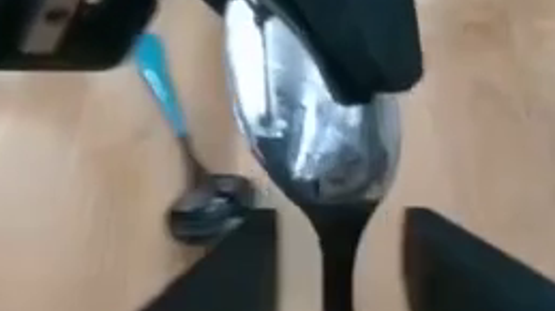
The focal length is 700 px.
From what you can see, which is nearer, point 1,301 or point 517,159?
point 517,159

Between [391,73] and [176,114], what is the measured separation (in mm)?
268

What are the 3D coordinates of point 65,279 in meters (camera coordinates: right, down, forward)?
(-0.093, 0.054, 0.305)

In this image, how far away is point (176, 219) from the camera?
0.954ft

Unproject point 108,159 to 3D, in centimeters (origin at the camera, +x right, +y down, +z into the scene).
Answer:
(-8.7, 0.2, 35.5)

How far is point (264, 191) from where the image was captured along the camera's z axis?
1.005ft

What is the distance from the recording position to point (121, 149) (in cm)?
35.8

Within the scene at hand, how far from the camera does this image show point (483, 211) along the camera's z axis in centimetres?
26.7

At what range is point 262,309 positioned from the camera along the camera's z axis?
0.256 feet

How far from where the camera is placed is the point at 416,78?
104 mm

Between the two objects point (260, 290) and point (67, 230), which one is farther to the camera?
point (67, 230)

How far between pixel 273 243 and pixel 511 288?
1.20 inches

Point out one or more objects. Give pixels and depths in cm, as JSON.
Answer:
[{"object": "shiny spoon", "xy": [316, 134], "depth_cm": 10.2}]

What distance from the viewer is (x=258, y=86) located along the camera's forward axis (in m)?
0.10

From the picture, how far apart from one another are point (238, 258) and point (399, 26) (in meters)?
0.04

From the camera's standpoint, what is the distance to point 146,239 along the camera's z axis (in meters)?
0.31

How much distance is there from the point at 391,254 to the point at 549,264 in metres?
0.06

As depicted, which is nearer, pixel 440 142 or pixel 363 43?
pixel 363 43
